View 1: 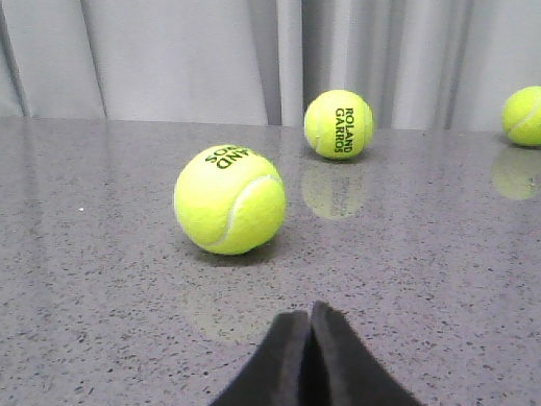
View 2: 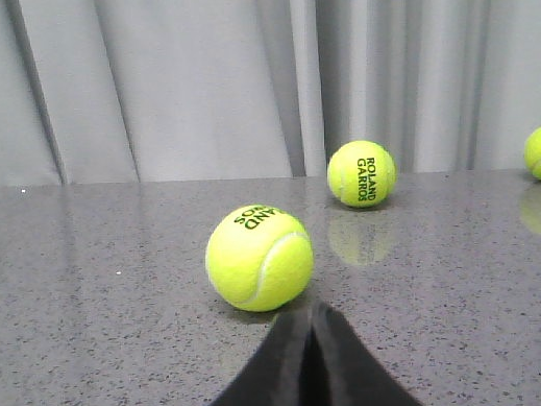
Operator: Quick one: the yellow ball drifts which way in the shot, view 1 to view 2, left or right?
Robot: Right.
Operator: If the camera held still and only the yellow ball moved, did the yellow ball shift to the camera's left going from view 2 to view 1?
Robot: Yes.
